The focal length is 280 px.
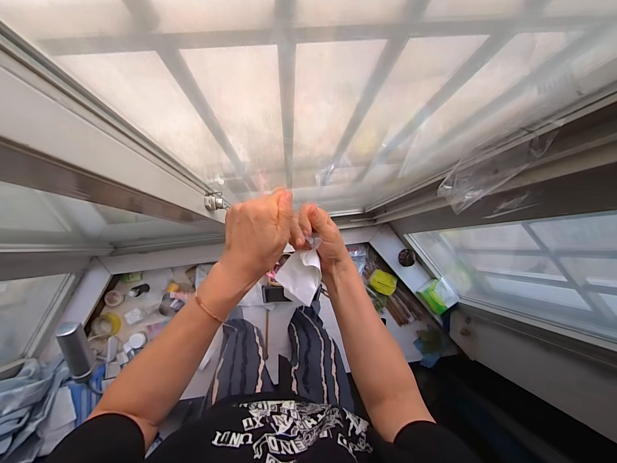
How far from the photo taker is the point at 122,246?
1.224 meters

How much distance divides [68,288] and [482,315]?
5.637 ft

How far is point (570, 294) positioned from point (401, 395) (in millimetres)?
881

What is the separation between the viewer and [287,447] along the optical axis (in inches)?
12.63

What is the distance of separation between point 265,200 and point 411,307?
4.216 ft

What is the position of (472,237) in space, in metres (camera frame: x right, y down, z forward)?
(1.036, 0.039, 1.794)

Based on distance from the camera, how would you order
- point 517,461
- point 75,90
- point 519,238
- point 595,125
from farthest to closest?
point 519,238, point 517,461, point 595,125, point 75,90

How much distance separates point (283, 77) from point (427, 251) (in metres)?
1.122

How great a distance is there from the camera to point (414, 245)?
129.3 centimetres

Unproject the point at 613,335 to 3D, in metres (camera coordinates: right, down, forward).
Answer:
(0.833, 0.284, 0.775)

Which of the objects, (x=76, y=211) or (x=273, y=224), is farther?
(x=76, y=211)

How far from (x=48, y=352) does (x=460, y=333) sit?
1.761 metres

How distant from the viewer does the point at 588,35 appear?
38.5 centimetres

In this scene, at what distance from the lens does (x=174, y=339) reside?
1.024 feet

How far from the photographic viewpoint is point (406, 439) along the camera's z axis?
301 mm

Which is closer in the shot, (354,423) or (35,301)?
(354,423)

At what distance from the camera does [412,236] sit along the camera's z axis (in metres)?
1.279

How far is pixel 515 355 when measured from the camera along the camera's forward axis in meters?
1.090

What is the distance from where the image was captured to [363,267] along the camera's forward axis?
1.399 m

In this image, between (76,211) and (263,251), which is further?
(76,211)

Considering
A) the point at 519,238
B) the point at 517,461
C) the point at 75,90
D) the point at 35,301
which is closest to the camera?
the point at 75,90

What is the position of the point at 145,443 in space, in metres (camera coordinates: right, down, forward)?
(-0.169, 0.220, 0.297)

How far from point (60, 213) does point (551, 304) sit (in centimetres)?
190.3
